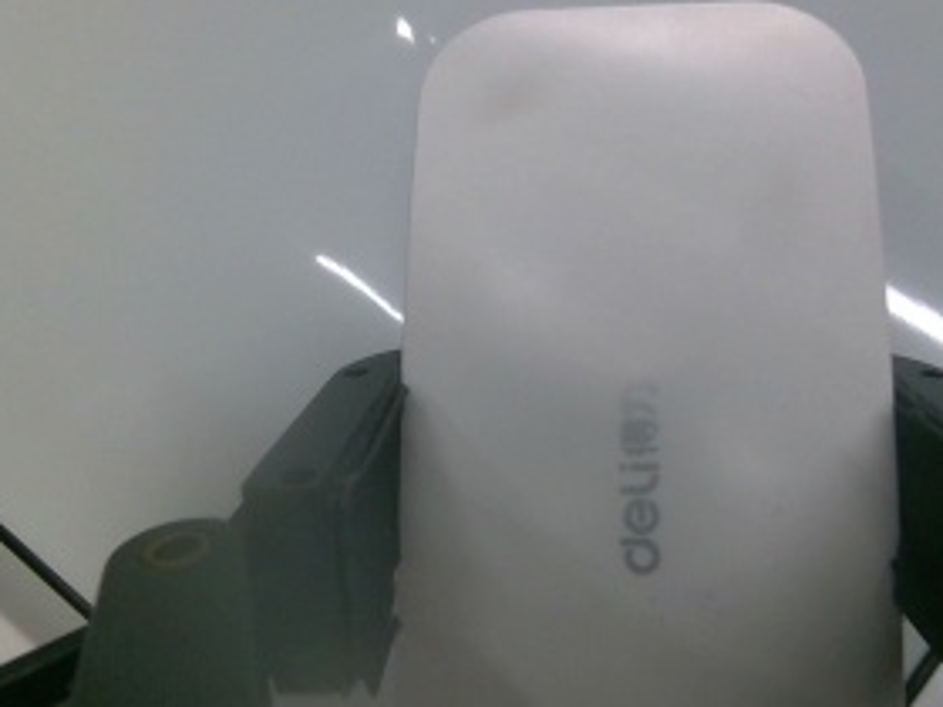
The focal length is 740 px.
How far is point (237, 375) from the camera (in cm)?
16.0
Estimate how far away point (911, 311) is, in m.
0.140
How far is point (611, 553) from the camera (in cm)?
8.2
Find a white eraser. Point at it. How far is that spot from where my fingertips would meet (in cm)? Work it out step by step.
Where the fingertips would meet: at (625, 399), depth: about 11.2 cm
White eraser: at (651, 483), depth: about 8.3 cm
Ahead = object depth - fingertip depth = 8.3 - 11.2 = -2.9 cm
Right of the fingertips: about 0.1 cm
Down from the fingertips: about 0.8 cm
Total distance = sqrt(ahead^2 + right^2 + down^2) = sqrt((-2.9)^2 + 0.1^2 + 0.8^2) = 3.0 cm
